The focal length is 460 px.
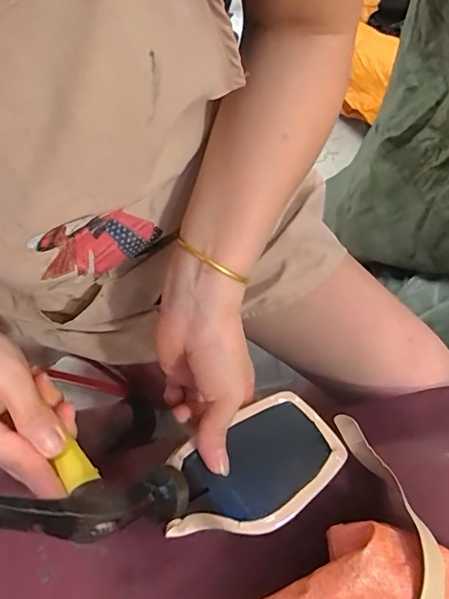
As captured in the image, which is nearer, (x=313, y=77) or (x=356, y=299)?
(x=313, y=77)

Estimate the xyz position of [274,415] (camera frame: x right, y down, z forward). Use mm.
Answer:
(38, 88, 349)

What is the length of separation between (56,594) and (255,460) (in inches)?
6.75

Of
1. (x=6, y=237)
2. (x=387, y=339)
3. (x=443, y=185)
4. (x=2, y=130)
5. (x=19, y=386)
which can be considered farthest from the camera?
(x=443, y=185)

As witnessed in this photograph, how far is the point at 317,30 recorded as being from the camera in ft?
0.869

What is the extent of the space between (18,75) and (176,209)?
0.181 metres

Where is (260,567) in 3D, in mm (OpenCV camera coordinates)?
(27, 198, 338)

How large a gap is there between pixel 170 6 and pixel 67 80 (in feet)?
0.159

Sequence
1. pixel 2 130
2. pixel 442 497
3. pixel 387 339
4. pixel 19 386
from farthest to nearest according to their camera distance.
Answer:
pixel 387 339 → pixel 442 497 → pixel 19 386 → pixel 2 130

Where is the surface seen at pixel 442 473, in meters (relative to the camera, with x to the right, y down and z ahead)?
(0.167, 0.134, 0.352)

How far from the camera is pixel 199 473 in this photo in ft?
1.074

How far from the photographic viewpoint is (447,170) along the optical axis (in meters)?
0.618

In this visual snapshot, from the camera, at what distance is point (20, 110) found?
0.580ft

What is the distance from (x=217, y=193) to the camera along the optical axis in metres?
0.305

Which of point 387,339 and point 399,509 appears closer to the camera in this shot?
point 399,509

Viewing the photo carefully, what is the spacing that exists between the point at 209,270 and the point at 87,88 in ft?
0.483

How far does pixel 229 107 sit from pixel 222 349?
161 mm

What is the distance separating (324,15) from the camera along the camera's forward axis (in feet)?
0.849

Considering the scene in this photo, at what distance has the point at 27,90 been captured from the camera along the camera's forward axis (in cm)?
17.2

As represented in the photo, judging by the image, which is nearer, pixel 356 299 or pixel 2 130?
pixel 2 130

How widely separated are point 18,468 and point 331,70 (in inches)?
11.87

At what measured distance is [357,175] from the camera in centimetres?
81.1

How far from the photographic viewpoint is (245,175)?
29.9 centimetres
